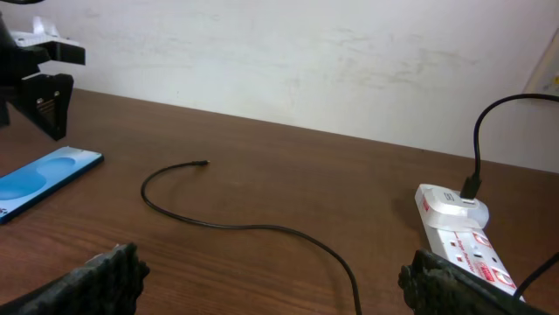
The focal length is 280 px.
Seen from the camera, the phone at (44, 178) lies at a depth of 37.0 cm.
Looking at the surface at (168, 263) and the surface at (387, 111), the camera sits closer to the surface at (168, 263).
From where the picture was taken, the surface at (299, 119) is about 62.5 cm away.
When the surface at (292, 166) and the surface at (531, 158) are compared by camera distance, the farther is the surface at (531, 158).
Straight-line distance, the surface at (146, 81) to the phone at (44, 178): 34.9 cm.
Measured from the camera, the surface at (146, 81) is 65.4 cm away.
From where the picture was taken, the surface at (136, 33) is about 60.5 cm away.
